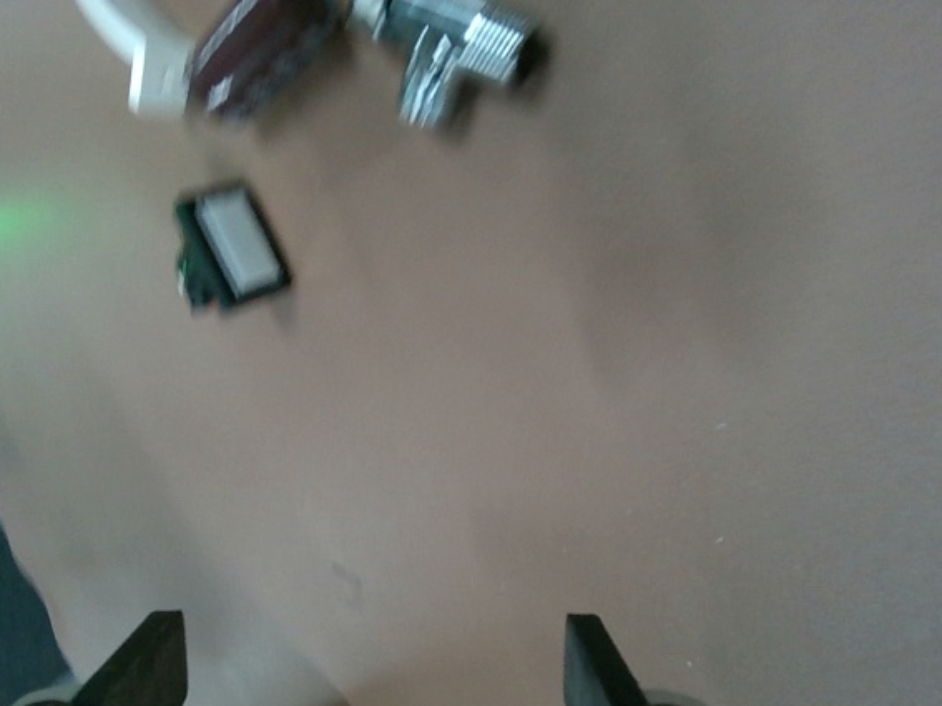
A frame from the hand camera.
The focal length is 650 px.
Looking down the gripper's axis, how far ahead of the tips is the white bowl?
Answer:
I don't see a white bowl.
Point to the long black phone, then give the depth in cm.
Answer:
I'd need a view that shows the long black phone, and this one doesn't.
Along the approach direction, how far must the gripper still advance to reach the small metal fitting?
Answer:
3.8 cm
